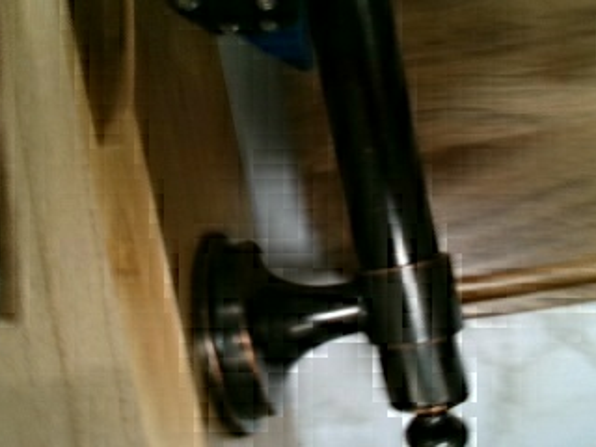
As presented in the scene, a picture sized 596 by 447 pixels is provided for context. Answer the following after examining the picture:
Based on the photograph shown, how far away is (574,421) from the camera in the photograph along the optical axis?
0.727 feet

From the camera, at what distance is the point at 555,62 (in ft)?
0.677

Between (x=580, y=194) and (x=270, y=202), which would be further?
(x=270, y=202)

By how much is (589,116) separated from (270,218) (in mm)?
128

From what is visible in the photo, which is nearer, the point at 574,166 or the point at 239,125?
the point at 574,166

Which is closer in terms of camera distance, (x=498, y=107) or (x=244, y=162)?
(x=498, y=107)

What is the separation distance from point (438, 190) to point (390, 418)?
94mm

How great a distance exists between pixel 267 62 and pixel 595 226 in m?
0.139

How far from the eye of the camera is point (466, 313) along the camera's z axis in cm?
21.7

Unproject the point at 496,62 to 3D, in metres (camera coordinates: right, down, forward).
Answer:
(0.074, -0.060, 0.209)

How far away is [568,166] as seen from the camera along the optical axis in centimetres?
20.7

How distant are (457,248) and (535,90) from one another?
6.6cm

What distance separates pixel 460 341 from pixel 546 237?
0.053 meters

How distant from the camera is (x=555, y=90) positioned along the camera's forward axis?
0.678ft

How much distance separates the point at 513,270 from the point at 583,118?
6.2 centimetres

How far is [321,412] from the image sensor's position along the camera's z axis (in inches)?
9.30

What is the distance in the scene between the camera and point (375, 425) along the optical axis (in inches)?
9.18

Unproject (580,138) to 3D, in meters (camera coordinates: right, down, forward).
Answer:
(0.105, -0.031, 0.206)

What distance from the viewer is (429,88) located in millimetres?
213

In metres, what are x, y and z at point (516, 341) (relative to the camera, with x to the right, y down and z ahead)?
(0.087, 0.047, 0.223)

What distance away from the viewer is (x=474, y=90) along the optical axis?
21.1cm
